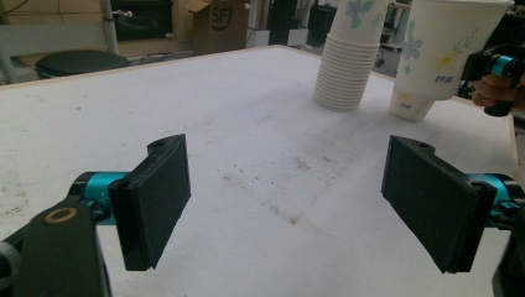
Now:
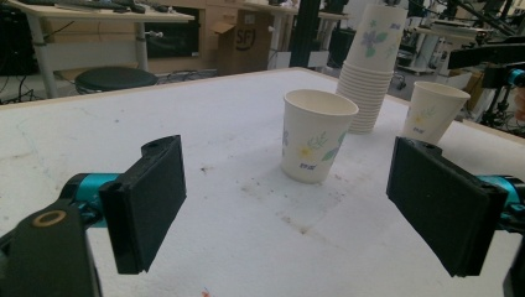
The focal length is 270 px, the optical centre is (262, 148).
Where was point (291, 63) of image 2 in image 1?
[270, 42]
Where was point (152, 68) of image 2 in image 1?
[124, 51]
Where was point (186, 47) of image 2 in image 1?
[159, 28]
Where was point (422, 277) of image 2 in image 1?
[421, 262]
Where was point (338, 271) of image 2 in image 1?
[333, 263]
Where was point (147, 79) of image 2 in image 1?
[118, 63]
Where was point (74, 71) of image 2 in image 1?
[35, 56]
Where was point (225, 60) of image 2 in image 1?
[202, 40]
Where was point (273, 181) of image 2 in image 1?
[257, 167]
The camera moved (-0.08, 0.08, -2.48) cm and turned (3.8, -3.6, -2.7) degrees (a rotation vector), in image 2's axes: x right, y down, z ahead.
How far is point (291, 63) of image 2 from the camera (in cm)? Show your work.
In image 1: (270, 42)
Lens distortion: small
With the camera's turn undone = (270, 42) rotated by (-3.8, 3.6, 2.7) degrees = (291, 63)
Disparity in x = 291 - 291 = 0 px, too small to triangulate
Depth: about 157.1 cm
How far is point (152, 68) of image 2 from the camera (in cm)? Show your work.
In image 1: (124, 51)
Lens distortion: small
With the camera's turn undone = (124, 51) rotated by (-3.8, 3.6, 2.7) degrees = (151, 68)
Disparity in x = 151 - 152 = -1 px, too small to triangulate
Depth: about 258.9 cm
